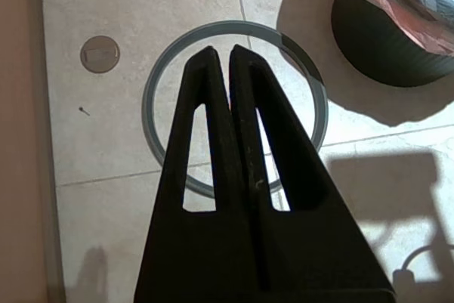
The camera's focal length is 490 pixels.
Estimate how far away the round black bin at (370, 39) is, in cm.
65.5
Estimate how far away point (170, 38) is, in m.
0.728
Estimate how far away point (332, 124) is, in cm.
68.2
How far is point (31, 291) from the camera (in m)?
0.543
